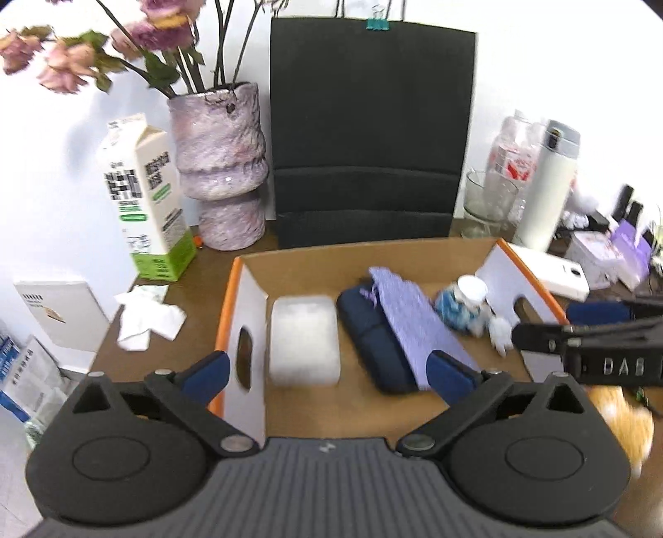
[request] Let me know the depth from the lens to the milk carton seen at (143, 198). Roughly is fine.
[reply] Looks like 31 cm.
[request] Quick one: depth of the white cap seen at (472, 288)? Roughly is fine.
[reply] 36 cm, roughly.
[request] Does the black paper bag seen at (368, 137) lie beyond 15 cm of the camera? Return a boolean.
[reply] True
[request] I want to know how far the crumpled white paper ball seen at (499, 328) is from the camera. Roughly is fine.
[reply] 30 cm, roughly.
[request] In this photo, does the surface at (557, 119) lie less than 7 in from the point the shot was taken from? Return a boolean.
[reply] False
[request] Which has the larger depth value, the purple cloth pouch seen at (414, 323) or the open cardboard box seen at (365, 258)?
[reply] The open cardboard box, I'd say.
